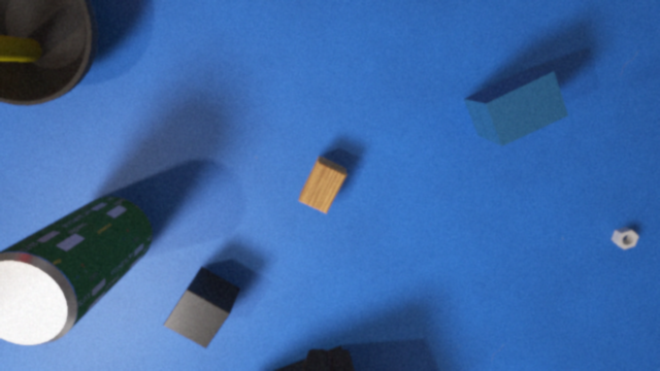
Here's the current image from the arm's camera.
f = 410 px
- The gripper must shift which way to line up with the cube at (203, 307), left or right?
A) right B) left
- B
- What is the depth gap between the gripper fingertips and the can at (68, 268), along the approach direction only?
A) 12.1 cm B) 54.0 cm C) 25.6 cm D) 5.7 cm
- A
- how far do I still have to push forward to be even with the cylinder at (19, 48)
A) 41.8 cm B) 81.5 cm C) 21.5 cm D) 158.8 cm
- C
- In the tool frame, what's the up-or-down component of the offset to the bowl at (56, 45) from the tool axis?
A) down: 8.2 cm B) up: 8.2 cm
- B
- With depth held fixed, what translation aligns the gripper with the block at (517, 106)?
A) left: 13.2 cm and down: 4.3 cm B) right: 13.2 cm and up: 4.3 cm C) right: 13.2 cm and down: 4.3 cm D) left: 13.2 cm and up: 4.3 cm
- B
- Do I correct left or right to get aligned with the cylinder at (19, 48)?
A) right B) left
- B
